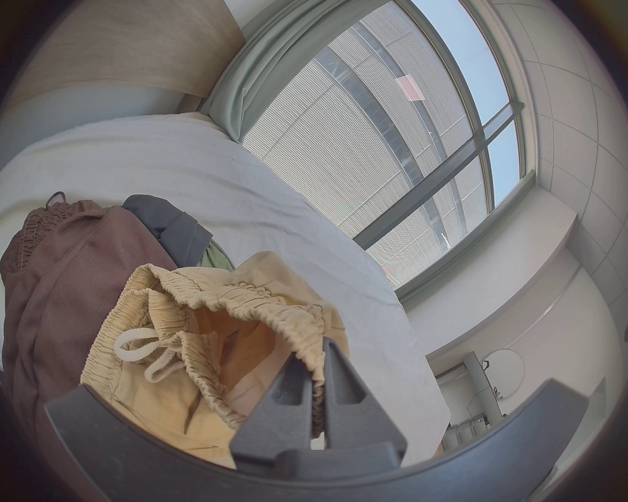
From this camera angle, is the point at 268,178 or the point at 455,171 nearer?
the point at 268,178

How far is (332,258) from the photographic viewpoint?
2.504 ft

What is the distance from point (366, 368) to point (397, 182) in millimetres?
1413

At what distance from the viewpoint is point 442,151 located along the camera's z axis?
3.779 feet

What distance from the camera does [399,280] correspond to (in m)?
2.00

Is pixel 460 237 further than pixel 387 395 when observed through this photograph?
Yes

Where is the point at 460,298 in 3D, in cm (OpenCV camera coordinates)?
(168.7, 54.1, 152.8)

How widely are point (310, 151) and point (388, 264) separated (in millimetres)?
1405

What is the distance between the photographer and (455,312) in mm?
1503

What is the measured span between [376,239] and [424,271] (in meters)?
0.89

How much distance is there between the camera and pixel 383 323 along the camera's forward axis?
72.4cm

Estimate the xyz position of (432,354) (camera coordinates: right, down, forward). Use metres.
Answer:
(1.384, 1.200, 1.527)

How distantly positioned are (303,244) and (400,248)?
4.628 ft

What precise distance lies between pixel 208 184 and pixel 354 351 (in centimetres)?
60.8

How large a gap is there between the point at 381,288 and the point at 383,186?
2.758 ft

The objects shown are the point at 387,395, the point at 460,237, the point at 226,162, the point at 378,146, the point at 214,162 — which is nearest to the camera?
the point at 387,395

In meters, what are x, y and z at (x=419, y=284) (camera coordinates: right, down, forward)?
(1.289, 0.406, 1.842)

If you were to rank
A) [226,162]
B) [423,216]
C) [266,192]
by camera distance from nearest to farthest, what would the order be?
[226,162] < [266,192] < [423,216]

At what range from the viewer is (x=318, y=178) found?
1.19 meters

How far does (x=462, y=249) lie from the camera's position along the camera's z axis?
1.60 metres

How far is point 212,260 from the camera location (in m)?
0.24

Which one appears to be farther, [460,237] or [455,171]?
[460,237]

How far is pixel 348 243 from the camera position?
119.9cm
